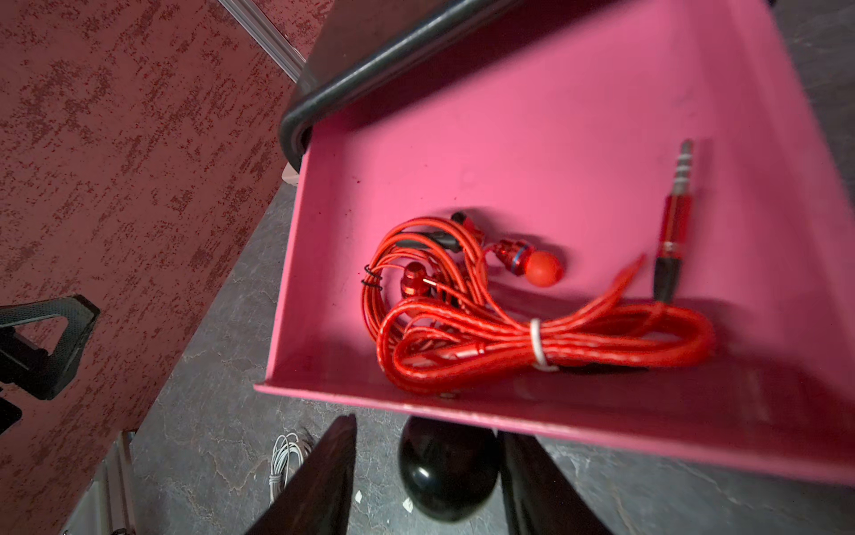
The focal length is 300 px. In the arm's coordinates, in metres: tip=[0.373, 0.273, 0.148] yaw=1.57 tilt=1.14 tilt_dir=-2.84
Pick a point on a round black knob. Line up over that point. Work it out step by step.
Round black knob: at (446, 467)
Spot straight below the gripper: (423, 432)
Gap right in the picture: about 0.012 m
Gap up in the picture: about -0.008 m
Picture right, in the arm's axes = (cos(yaw), sin(yaw)) = (cos(1.57), sin(1.57)) = (0.001, 1.000)
Picture up, in the arm's axes = (-sin(yaw), cos(yaw)) = (-1.000, 0.001)
Move = gap right * picture right + gap up * picture up = 0.012 * (0.001, 1.000) + (-0.008) * (-1.000, 0.001) = (0.008, 0.012) m
Goal = tip + move = (0.373, 0.273) + (0.008, 0.012) = (0.381, 0.285) m
Length of the move = sqrt(0.008^2 + 0.012^2) = 0.014 m
Lined up before the move (within 0.02 m)? 0.014 < 0.02, so yes
